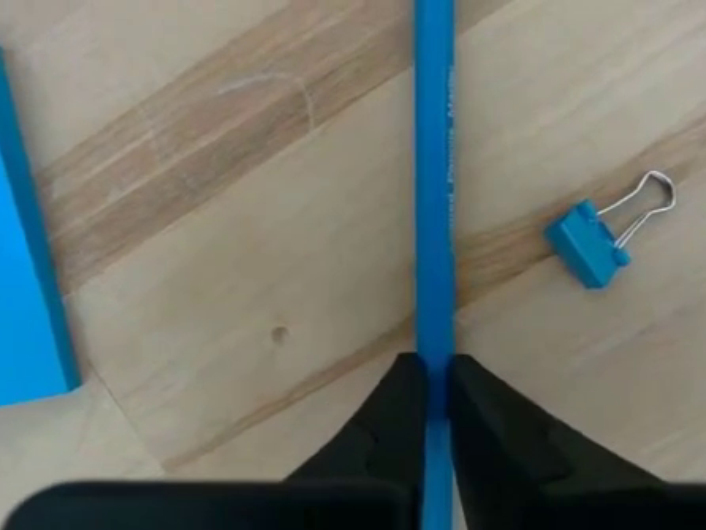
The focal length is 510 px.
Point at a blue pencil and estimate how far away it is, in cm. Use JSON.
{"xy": [440, 127], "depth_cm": 9.6}
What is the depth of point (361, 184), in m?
0.10
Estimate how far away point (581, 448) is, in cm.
6.6
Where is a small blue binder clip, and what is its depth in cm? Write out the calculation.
Location: (592, 252)
Endpoints: (567, 263), (672, 184)
Size in the image = sqrt((672 - 567)**2 + (263 - 184)**2) = 131 px
True size ~ 2.5 cm
Depth = focal length * true size / size in the image = 510 * 2.5 / 131 = 9.7 cm
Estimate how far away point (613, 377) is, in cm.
10.7
